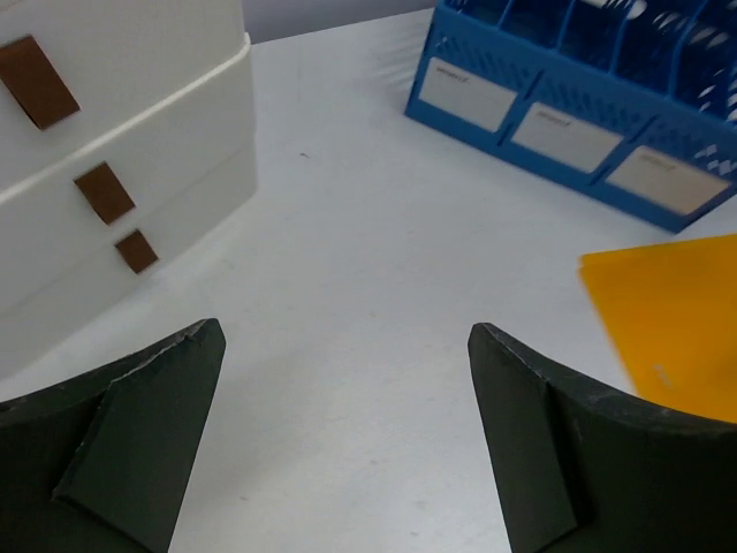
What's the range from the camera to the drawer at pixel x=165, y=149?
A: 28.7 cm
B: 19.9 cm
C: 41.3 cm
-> A
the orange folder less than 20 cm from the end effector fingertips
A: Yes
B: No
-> B
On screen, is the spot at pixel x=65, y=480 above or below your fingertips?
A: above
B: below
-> B
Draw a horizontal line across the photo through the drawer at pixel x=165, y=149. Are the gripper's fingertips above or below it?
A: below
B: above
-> A
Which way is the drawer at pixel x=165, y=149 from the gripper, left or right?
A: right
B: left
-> B
